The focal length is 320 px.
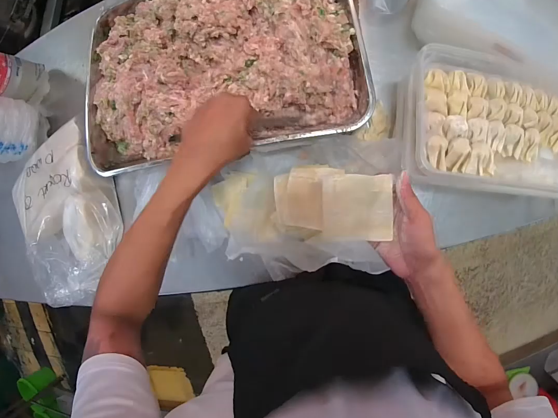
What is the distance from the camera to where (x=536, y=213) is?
1.534 feet

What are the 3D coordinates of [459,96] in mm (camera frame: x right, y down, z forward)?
(225, -141, 337)

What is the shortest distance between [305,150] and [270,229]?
13.9cm

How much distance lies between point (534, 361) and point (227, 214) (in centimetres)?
184.3

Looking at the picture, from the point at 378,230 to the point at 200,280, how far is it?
0.34 m

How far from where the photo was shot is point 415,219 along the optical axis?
324 millimetres

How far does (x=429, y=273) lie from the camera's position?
1.061 feet

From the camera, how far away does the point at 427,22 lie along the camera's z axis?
0.39m

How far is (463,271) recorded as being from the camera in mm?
1359

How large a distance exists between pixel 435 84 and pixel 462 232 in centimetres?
29.0

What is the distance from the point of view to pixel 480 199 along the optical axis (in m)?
0.48

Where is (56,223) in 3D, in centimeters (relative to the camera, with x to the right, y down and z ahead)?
(-43.2, 3.5, 50.7)

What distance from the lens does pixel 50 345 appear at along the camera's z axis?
1.79m

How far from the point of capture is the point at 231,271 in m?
0.54

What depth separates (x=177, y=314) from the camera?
1.50 m

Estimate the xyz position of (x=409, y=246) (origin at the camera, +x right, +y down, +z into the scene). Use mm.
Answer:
(143, 43, 331)
